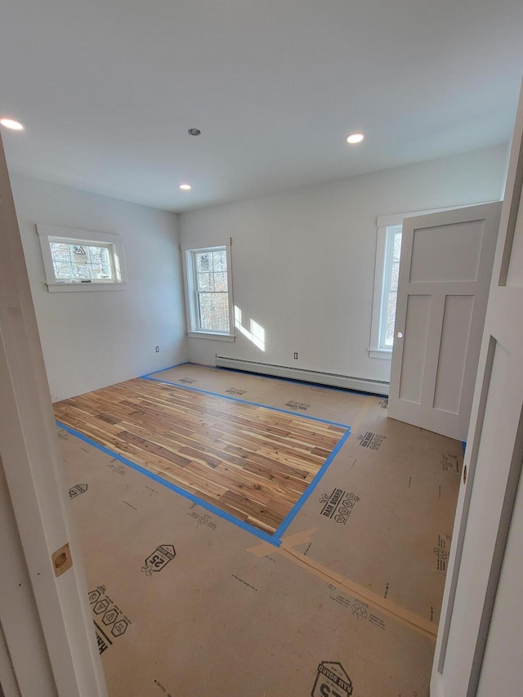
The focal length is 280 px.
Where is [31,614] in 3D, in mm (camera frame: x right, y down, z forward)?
(-342, 396, 418)

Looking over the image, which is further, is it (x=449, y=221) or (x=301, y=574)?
(x=449, y=221)

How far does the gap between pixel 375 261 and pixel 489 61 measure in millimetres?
1852

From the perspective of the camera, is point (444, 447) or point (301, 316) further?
point (301, 316)

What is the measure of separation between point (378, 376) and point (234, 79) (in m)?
3.22

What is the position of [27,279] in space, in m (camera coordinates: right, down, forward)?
(-0.34, -0.10, 0.41)

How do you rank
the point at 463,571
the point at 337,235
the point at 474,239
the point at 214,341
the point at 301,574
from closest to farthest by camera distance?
1. the point at 463,571
2. the point at 301,574
3. the point at 474,239
4. the point at 337,235
5. the point at 214,341

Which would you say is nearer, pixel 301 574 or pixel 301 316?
pixel 301 574

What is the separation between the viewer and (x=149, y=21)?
4.48 feet

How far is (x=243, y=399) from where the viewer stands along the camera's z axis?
3645 millimetres

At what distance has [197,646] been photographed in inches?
46.2

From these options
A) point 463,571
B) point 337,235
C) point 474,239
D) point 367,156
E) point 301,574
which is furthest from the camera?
point 337,235

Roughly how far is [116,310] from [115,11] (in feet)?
11.1

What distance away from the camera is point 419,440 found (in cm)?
259

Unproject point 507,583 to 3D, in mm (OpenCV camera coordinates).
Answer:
(386, 369, 442)

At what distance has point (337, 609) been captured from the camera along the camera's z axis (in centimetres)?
129

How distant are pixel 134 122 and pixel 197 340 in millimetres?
3520

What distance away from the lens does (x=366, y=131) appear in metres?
2.34

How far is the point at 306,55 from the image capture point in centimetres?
158

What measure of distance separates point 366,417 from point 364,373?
785mm

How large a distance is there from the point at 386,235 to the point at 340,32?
2.15 metres

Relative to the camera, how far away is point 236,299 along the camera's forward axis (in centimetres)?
461

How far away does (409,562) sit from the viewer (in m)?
1.50
